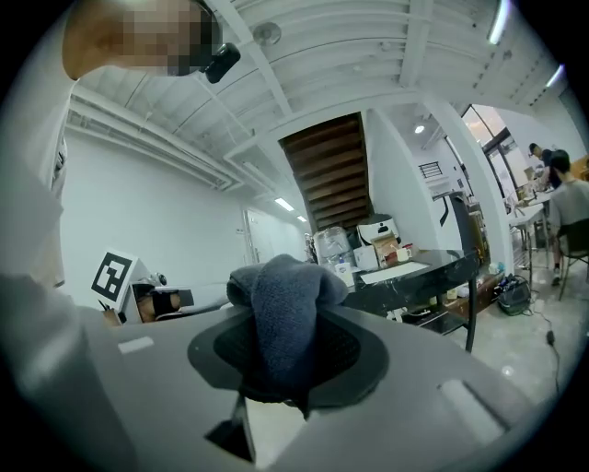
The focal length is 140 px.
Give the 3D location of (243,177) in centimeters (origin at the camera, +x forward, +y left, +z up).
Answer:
(251.8, 92.8, 105.2)

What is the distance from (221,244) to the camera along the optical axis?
2099 millimetres

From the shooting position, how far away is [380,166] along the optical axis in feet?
5.907

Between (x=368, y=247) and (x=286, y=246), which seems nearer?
(x=368, y=247)

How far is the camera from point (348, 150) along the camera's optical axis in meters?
2.007

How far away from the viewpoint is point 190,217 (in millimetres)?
1680

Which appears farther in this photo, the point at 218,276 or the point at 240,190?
the point at 240,190

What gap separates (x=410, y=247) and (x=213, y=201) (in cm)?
301.1

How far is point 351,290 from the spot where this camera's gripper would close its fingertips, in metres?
0.710

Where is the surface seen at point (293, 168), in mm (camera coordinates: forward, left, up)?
(2165, -29, 1043)

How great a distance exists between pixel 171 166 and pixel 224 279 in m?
1.836

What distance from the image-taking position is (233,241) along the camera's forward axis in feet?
7.821

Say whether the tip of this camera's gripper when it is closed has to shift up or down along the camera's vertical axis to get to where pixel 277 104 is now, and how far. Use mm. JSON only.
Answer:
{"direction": "up", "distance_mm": 1630}

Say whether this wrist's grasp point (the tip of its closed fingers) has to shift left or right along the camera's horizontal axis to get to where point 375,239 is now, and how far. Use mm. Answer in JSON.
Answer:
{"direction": "right", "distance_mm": 1130}

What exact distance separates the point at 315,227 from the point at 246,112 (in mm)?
2504

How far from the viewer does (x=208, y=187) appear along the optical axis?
6.879ft

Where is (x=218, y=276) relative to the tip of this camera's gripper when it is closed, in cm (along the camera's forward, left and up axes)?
(176.7, 107.1, -60.3)

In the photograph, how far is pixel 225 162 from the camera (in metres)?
2.100

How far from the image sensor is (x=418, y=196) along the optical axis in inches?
46.26

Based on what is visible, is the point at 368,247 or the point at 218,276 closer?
the point at 368,247

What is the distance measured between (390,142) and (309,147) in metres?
1.170

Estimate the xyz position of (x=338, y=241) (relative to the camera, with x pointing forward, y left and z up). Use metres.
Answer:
(2.080, -0.723, -0.157)

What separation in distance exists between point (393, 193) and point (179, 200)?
9.765 ft

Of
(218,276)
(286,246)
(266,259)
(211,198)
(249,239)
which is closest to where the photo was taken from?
(218,276)

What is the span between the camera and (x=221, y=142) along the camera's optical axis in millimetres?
1692

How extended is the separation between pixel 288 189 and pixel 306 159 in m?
1.536

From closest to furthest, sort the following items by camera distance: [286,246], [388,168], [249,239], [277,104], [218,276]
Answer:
[277,104] < [388,168] < [218,276] < [249,239] < [286,246]
